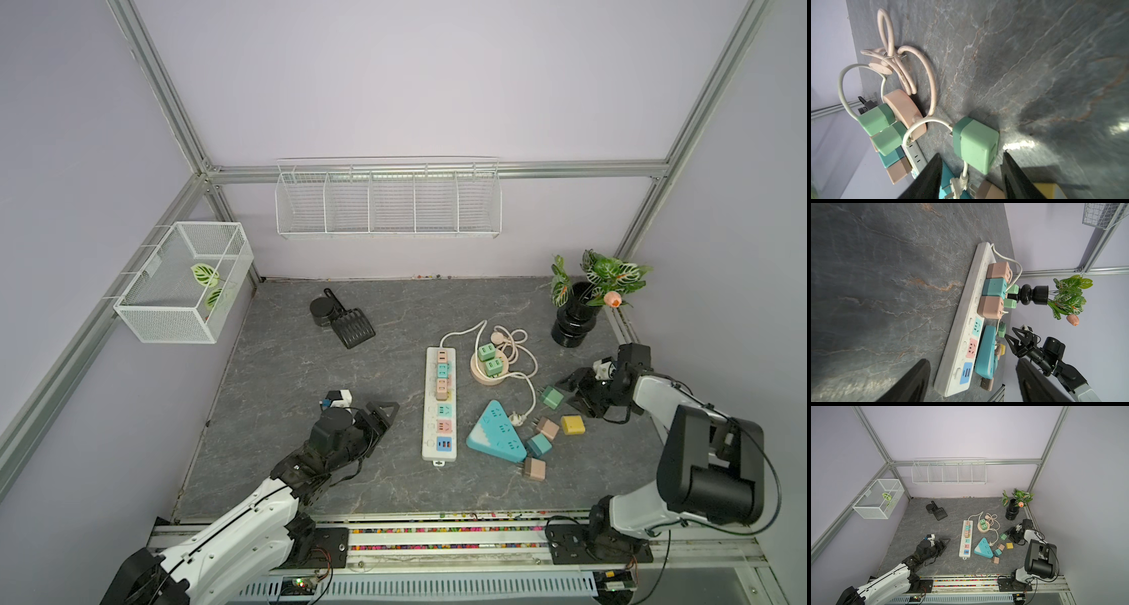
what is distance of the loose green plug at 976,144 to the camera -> I'd say 10.5 centimetres.
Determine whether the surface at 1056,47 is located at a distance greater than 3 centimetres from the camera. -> Yes.
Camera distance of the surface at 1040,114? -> Depth: 8.7 centimetres.
